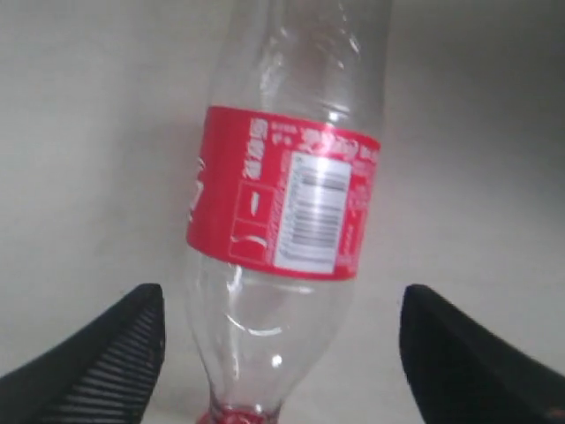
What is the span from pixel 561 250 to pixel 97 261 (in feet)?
0.691

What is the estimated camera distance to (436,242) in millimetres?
198

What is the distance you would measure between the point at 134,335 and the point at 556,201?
18.8 centimetres

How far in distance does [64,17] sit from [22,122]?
4.9 centimetres

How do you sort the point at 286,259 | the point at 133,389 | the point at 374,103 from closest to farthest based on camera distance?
the point at 133,389 < the point at 286,259 < the point at 374,103

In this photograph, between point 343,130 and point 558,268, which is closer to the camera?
point 343,130

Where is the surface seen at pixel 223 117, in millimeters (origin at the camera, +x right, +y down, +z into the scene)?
(-18, -24, 138)

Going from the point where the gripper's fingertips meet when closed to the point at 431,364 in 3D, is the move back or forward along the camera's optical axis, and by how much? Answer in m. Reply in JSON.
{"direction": "back", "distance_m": 0.020}

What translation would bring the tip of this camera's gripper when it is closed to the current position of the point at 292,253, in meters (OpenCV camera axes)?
(0.004, -0.014, 0.013)

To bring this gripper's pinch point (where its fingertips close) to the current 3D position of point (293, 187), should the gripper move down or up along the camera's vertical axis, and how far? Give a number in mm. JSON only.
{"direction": "up", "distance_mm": 34}

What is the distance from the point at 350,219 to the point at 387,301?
0.077 metres

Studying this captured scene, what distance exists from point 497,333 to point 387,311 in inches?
2.02

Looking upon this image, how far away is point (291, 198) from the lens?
0.430 ft

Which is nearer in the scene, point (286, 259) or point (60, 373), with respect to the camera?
point (60, 373)

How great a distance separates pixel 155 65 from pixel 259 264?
0.108 meters

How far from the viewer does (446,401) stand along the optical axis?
9.3 cm

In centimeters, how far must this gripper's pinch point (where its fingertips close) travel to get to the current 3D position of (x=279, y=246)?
2.0

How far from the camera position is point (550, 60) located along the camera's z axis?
0.632 feet

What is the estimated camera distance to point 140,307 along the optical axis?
0.330 ft

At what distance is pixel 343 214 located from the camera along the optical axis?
0.138 metres

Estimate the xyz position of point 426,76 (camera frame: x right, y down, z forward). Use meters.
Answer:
(0.064, -0.052, 0.193)

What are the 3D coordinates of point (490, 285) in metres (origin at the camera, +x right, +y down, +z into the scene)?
(0.095, 0.041, 0.200)

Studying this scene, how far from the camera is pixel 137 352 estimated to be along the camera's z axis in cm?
10.0

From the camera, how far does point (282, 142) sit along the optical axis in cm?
13.0

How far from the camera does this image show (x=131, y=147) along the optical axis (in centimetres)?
19.4

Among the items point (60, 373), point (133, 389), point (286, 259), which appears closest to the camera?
point (60, 373)

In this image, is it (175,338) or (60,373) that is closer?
(60,373)
